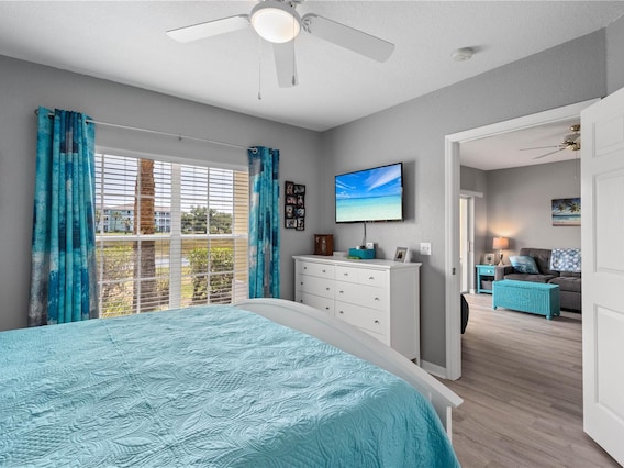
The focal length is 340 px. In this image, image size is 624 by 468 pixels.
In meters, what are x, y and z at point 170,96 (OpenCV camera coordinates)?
(-1.35, -1.32, 3.28)

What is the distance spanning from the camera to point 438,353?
10.1ft

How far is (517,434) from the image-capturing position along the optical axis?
212 cm

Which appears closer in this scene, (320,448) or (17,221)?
(320,448)

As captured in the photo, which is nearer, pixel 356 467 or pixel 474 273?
pixel 356 467

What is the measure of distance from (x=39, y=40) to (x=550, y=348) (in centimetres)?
529

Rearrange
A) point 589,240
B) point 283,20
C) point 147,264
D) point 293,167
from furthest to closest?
point 293,167 → point 147,264 → point 589,240 → point 283,20

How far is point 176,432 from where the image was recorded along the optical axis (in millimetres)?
842

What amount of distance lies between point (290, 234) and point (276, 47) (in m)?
2.47

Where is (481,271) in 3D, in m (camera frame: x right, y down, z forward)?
(3.42, 0.76, 6.78)

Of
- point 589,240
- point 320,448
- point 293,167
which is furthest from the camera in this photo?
point 293,167

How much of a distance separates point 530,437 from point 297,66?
3.02 metres

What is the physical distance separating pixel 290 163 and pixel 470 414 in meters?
3.08

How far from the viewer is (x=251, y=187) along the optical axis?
375 centimetres

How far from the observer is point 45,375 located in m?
1.20

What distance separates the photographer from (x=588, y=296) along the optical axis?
2063 mm

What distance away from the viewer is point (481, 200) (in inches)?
284

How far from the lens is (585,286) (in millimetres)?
2098

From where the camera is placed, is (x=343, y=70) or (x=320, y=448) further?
(x=343, y=70)

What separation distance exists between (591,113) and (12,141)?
3953 mm

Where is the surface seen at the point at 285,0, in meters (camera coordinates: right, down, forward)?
(-0.14, -1.25, 1.81)

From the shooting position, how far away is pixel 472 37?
88.4 inches

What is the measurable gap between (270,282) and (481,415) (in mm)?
2326
